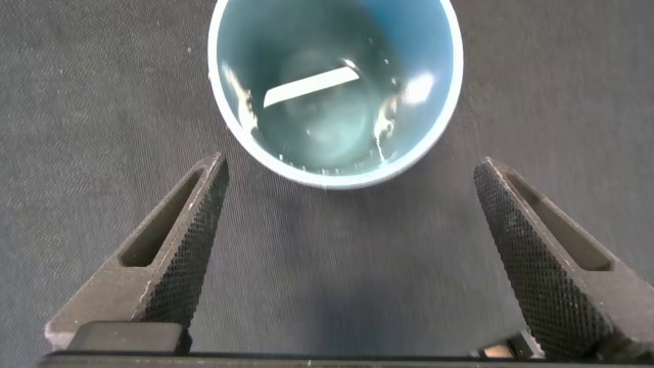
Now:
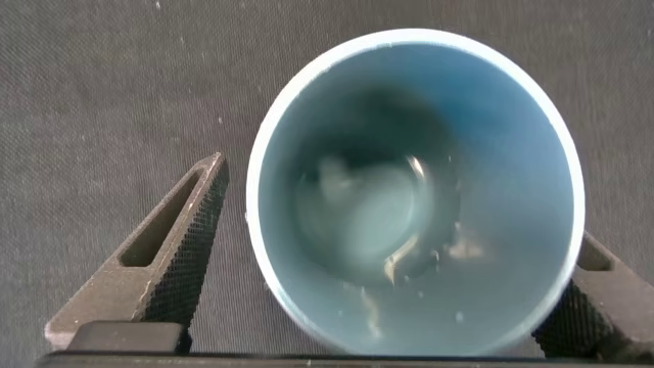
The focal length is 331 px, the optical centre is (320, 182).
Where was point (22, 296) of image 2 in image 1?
[24, 218]
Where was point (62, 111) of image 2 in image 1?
[38, 47]
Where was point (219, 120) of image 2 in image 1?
[188, 50]
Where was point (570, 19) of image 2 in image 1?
out of view
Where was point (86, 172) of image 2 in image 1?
[68, 103]
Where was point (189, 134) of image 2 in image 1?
[161, 64]
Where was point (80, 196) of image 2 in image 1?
[65, 126]
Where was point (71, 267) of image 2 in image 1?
[64, 190]
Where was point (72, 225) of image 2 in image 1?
[61, 152]
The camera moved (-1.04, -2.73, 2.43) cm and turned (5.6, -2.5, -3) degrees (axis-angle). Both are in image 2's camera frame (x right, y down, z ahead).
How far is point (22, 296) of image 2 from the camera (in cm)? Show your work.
Match in image 1: (24, 218)
Lens distortion: small
Without the rotation = (24, 218) rotated by (-5.6, 2.5, 3) degrees = (43, 234)
Shift in y = 234 - 296 = -62 px
Pixels from centre = 234 - 182 = 52 px
Depth = (focal length * move down - pixels from centre * move ahead) / shift = (331 * (-2.73) - 52 * 2.43) / (-62) = (-903.63 - 126.36) / (-62) = -1029.99 / (-62) = 16.6 cm
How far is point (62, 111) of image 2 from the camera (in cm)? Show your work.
Match in image 1: (38, 47)
Lens distortion: small
Without the rotation = (38, 47) rotated by (-5.6, 2.5, 3) degrees = (77, 74)
Shift in y = 74 - 111 = -37 px
Pixels from centre = 74 - 182 = -108 px
Depth = (focal length * move down - pixels from centre * move ahead) / shift = (331 * (-2.73) - (-108) * 2.43) / (-37) = (-903.63 - (-262.44)) / (-37) = -641.19 / (-37) = 17.3 cm
